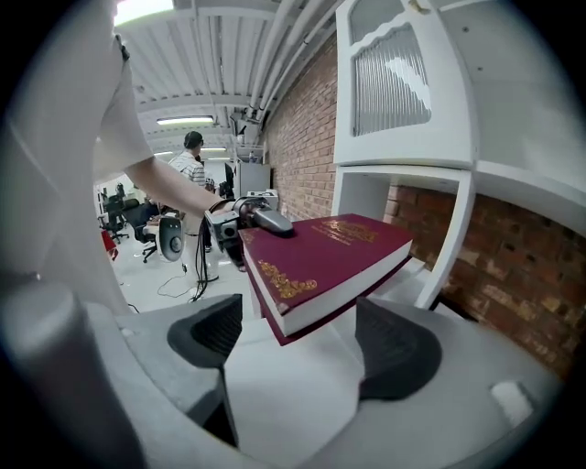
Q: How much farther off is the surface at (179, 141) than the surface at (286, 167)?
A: 53.6 in.
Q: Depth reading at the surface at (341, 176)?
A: 13.2 in or so.
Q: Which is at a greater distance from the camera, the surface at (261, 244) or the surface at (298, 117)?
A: The surface at (298, 117) is further away.
